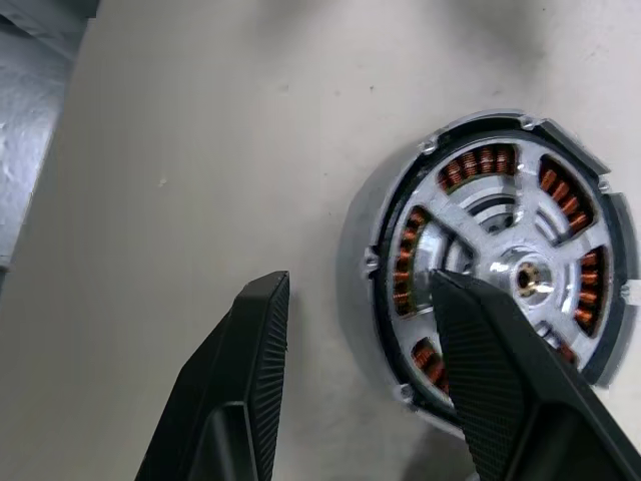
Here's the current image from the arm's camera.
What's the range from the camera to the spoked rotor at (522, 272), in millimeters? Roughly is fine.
Roughly 108 millimetres.
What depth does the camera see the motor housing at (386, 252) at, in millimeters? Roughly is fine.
Roughly 105 millimetres.
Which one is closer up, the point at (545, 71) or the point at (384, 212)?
The point at (384, 212).
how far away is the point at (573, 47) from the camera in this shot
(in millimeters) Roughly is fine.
Roughly 159 millimetres.
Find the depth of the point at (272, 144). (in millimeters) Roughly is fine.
Roughly 120 millimetres.
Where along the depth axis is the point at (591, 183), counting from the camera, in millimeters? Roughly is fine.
Roughly 115 millimetres.
